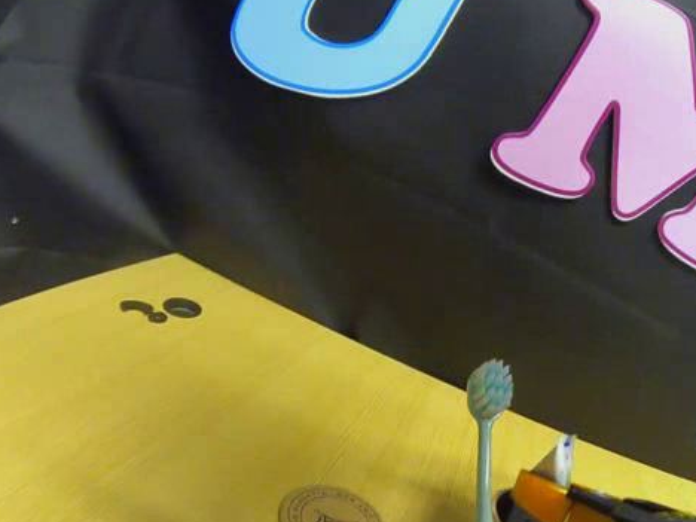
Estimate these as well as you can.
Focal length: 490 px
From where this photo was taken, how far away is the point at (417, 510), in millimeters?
383 millimeters
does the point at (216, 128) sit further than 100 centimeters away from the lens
No
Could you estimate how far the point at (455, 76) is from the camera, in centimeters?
49.7 centimeters
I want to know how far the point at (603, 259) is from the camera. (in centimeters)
49.7 centimeters
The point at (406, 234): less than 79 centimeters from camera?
Yes
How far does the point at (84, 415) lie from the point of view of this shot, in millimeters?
385 millimeters
